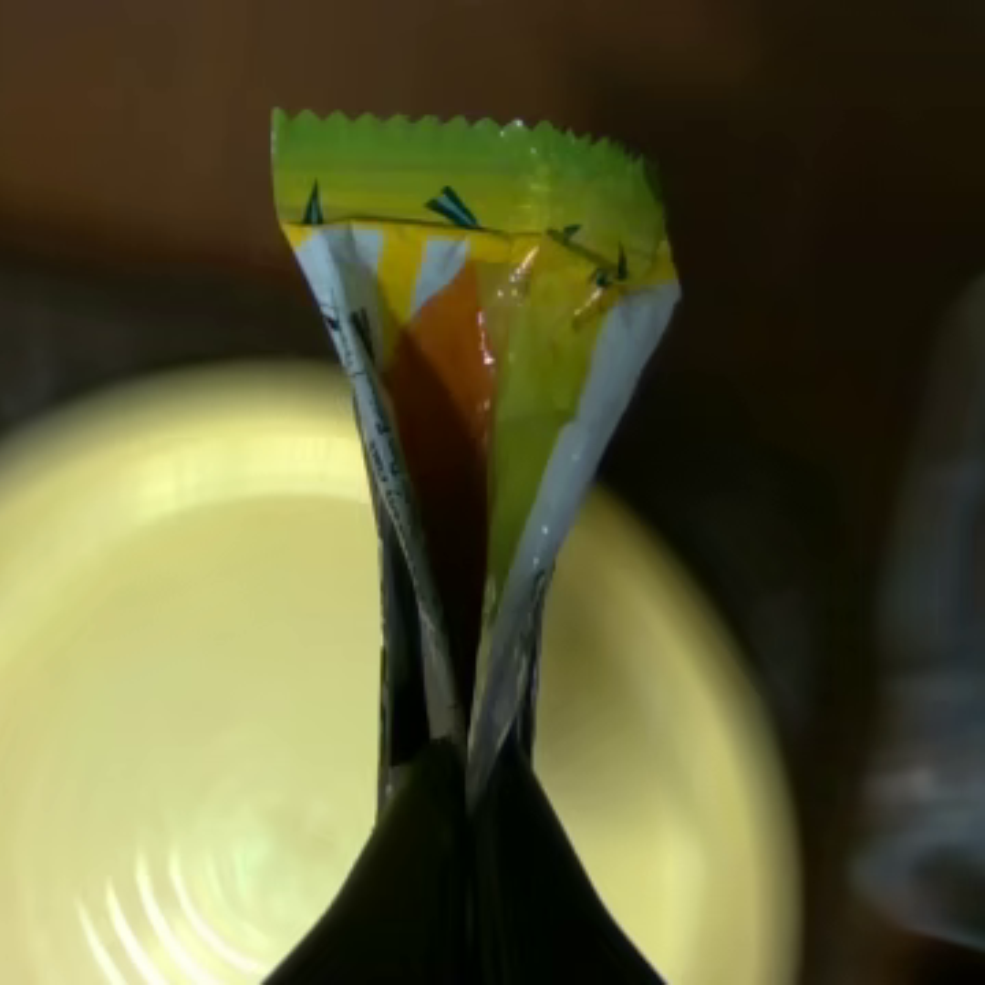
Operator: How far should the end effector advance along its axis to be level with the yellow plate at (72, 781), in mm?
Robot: approx. 73 millimetres
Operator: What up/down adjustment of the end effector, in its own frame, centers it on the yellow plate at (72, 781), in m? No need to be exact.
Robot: down: 0.06 metres
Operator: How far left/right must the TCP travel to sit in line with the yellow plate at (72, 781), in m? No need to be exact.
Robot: left: 0.08 metres
